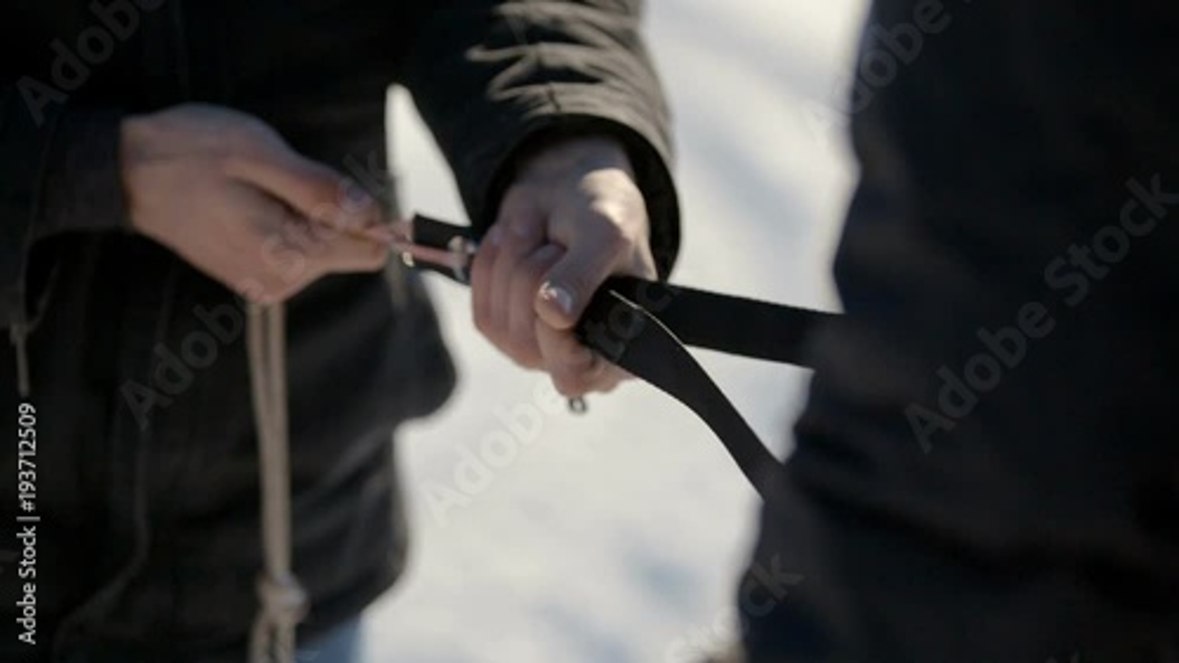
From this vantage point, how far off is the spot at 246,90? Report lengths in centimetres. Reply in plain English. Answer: Relative to the camera, the spot at 246,90 sits at a depth of 215.4 cm.
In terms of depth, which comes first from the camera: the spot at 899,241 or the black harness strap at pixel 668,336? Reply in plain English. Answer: Checking the spot at 899,241 against the black harness strap at pixel 668,336, the one with less depth is the spot at 899,241.
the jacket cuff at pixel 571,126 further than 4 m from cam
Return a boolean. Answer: false
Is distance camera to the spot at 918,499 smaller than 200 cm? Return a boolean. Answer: true
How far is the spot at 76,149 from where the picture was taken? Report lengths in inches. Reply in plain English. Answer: Looking through the camera, the spot at 76,149 is about 81.4 in away.
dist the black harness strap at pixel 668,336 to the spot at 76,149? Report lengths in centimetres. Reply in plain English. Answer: The distance of the black harness strap at pixel 668,336 from the spot at 76,149 is about 43.1 cm.
